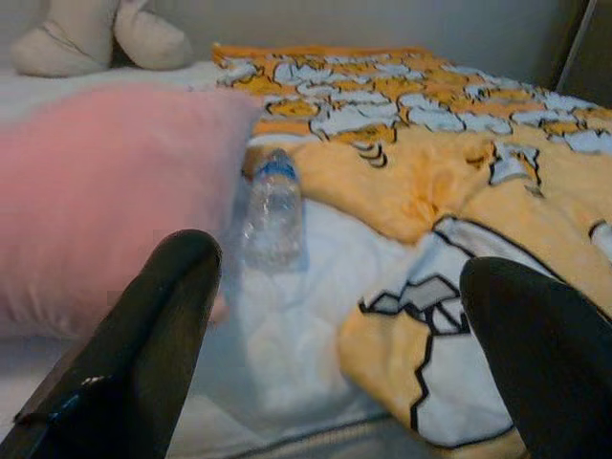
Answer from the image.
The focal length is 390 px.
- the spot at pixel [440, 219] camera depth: 16.1 in
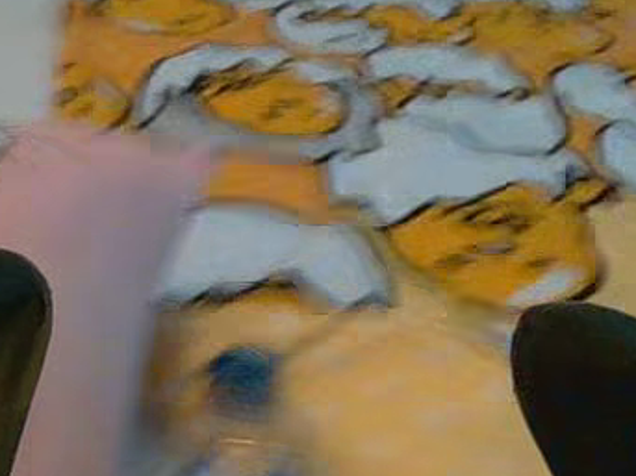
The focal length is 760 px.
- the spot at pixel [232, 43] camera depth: 26.0 in
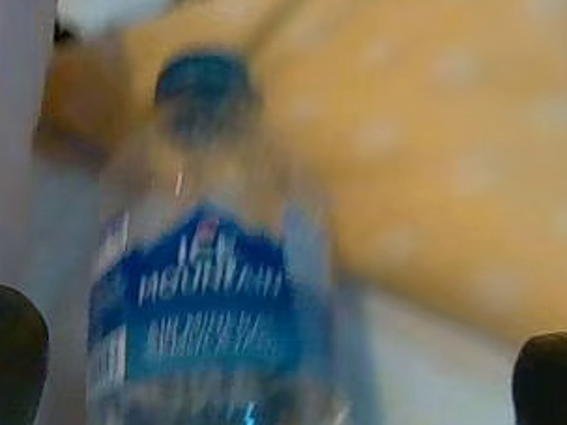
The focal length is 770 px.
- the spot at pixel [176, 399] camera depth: 6.1 in
